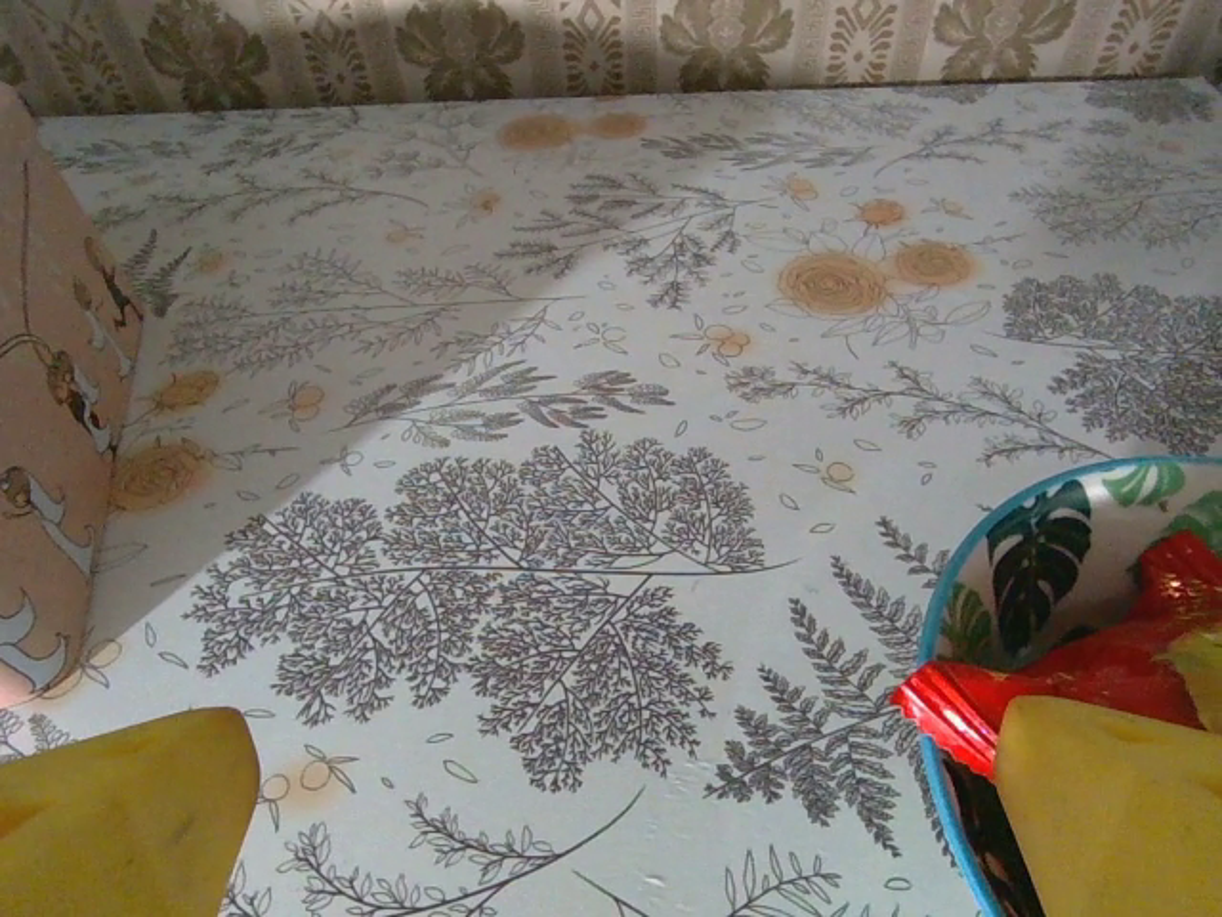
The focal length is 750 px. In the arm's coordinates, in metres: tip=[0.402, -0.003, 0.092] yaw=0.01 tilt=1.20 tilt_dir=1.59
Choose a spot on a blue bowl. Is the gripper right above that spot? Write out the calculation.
Blue bowl: pixel (1083, 524)
Spot straight below the gripper: (643, 898)
Error right in the picture ≈ 0.092 m
Error up in the picture ≈ 0.052 m
Picture right, in the arm's axes = (cos(yaw), sin(yaw)) = (cos(0.01), sin(0.01)) = (1.000, 0.010)
Picture up, in the arm's axes = (-sin(yaw), cos(yaw)) = (-0.010, 1.000)
Move = error right × picture right + error up × picture up = 0.092 × (1.000, 0.010) + 0.052 × (-0.010, 1.000) = (0.091, 0.053) m
Target = tip + move = (0.402, -0.003) + (0.091, 0.053) = (0.493, 0.050) m
Distance to move = √(0.091² + 0.053²) = 0.105 m
Lined up (within 0.02 m)? 0.105 ≥ 0.02, so no
